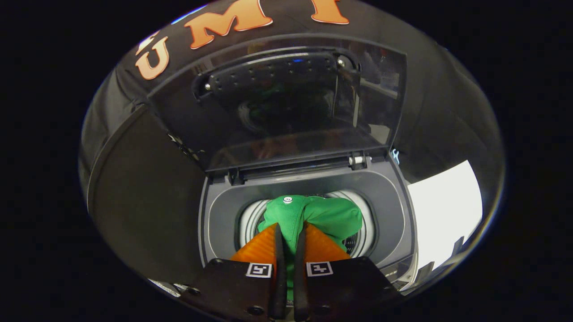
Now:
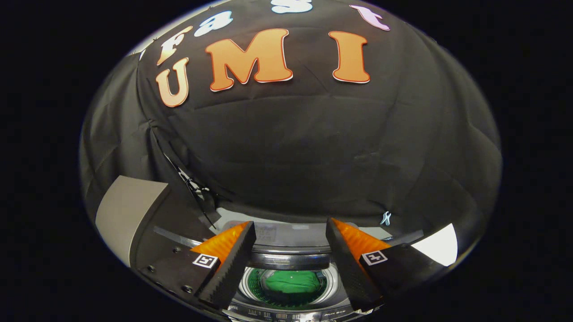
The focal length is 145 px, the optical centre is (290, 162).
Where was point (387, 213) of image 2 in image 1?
[395, 152]
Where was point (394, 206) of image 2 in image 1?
[401, 142]
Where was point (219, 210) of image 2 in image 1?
hidden
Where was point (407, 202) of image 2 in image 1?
[411, 138]
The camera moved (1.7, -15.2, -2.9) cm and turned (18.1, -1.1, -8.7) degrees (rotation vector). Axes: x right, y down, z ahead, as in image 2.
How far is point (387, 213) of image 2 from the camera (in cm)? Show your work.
In image 1: (395, 152)
Lens distortion: too large to triangulate
Depth ≈ 81.8 cm
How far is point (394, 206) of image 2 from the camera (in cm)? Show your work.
In image 1: (401, 142)
Lens distortion: too large to triangulate
Depth ≈ 76.8 cm
